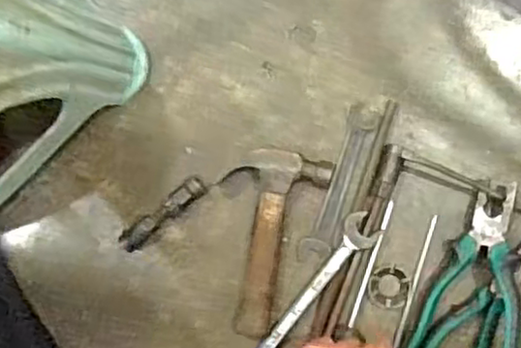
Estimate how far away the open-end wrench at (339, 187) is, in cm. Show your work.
Edge pixels: (373, 105), (321, 254)
Physical size across the line of sight ≈ 14.9 cm
Size in pixels = √((373 - 321)² + (254 - 105)²) = 158 px
Focal length ≈ 690 px
Depth = focal length × physical size / size in pixels = 690 × 14.9 / 158 = 65.1 cm
